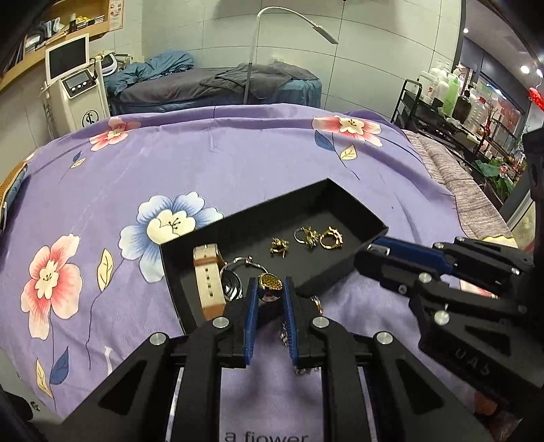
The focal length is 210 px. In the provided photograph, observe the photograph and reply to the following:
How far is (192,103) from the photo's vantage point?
83.6cm

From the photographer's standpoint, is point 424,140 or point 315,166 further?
point 424,140

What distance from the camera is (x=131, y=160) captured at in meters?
0.329

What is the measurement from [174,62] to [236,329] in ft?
6.500

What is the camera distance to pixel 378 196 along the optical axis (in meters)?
0.265

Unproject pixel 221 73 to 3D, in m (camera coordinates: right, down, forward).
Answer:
(-0.229, -0.719, 0.742)

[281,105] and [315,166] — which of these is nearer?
[315,166]

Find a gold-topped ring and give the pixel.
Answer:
(269, 286)

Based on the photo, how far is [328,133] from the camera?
14.18 inches

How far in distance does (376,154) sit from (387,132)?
0.139 meters

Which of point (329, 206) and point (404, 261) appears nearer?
point (404, 261)

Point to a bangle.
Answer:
(238, 264)

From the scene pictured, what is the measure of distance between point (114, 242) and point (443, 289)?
0.313 m

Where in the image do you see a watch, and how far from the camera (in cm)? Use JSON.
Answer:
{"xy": [208, 282], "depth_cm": 13.0}

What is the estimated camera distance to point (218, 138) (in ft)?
1.244

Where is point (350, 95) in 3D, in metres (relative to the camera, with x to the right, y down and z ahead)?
(0.519, -0.887, 1.087)

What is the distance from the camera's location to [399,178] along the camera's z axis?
1.002ft

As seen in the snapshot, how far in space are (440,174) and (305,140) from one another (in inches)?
12.89

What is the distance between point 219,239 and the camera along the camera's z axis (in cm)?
20.0

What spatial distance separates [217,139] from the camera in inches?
14.79
